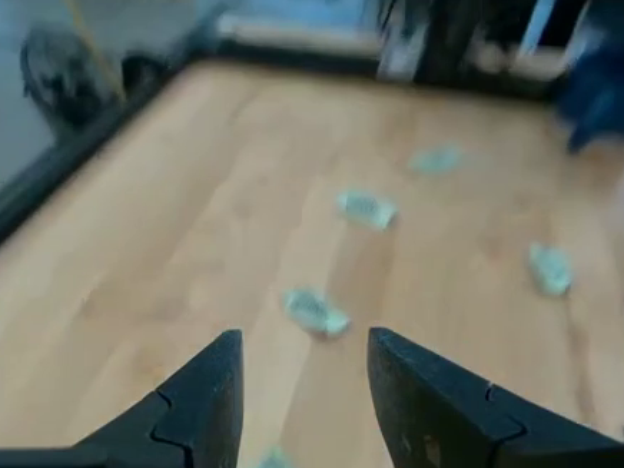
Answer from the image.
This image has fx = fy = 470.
The separation between the fingertips and the sachet @ <315, 309> measures 10.4 in.
